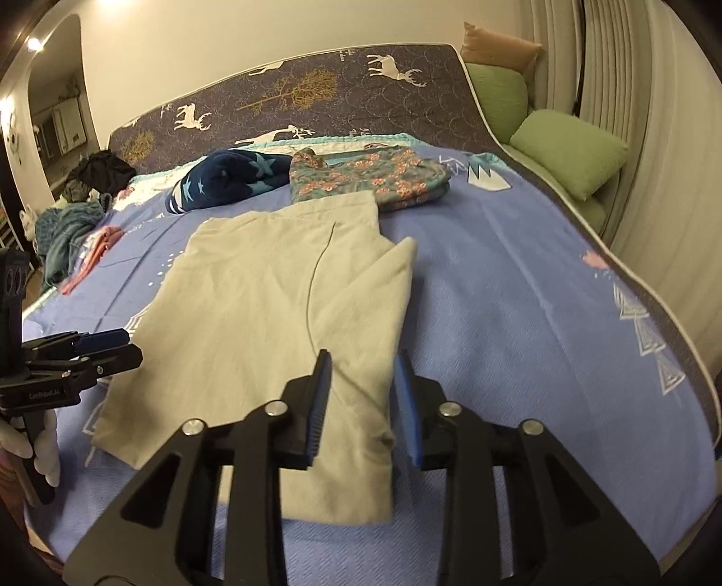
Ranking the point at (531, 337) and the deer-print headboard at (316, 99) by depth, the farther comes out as the deer-print headboard at (316, 99).
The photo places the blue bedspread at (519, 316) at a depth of 21.4cm.
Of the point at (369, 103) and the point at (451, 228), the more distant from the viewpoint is the point at (369, 103).
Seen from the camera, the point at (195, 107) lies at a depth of 96.0cm.
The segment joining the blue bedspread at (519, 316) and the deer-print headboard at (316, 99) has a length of 112.9cm.
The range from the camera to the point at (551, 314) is 22.3cm.
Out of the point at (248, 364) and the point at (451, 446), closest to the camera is the point at (451, 446).
